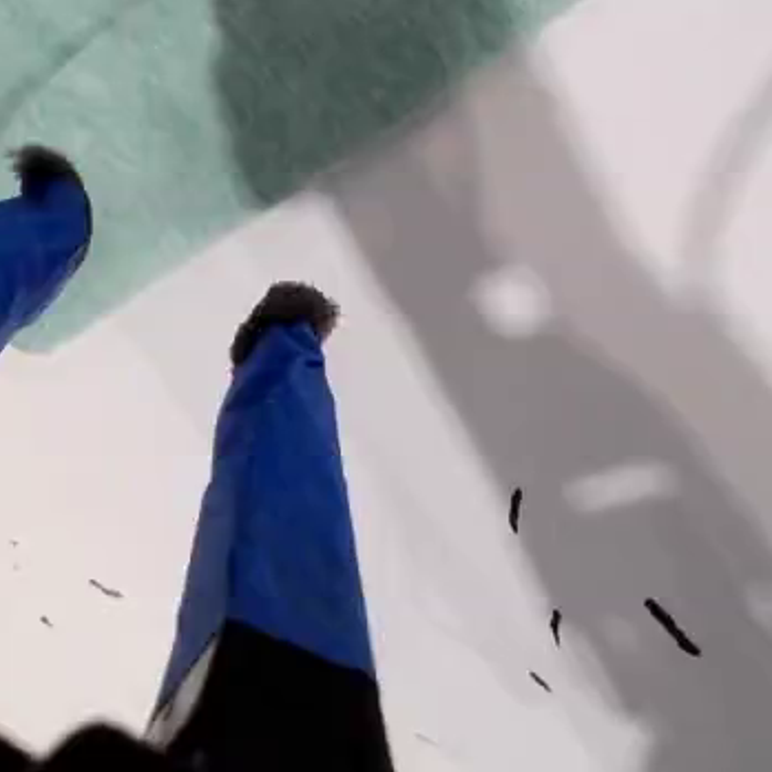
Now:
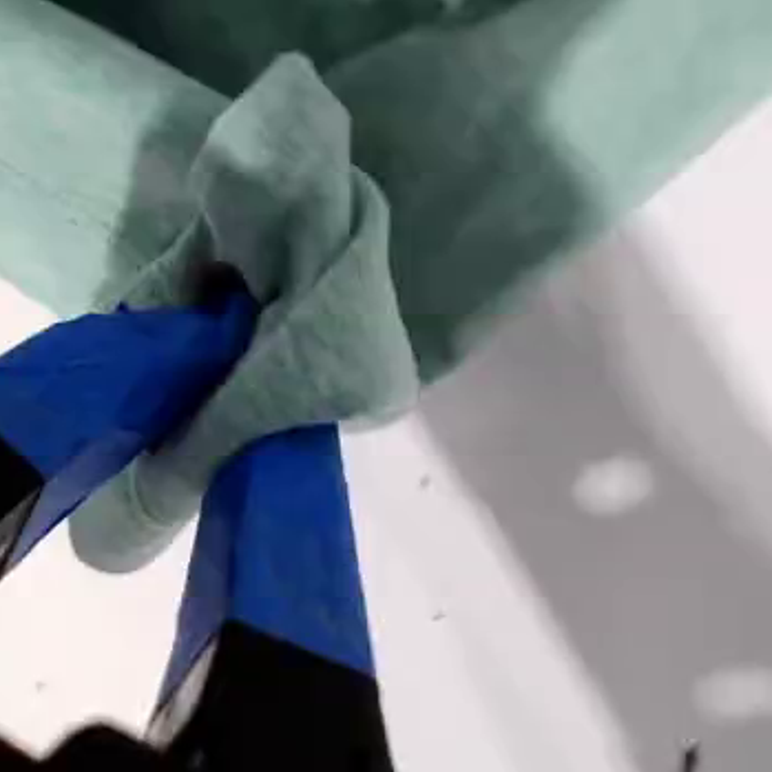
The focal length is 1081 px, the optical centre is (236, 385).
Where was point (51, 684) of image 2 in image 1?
out of view
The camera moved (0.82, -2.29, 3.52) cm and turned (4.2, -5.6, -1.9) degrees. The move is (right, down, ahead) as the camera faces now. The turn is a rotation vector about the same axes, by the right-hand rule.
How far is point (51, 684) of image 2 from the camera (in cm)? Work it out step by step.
Match in image 1: out of view, so can't triangulate
Depth: about 29.3 cm
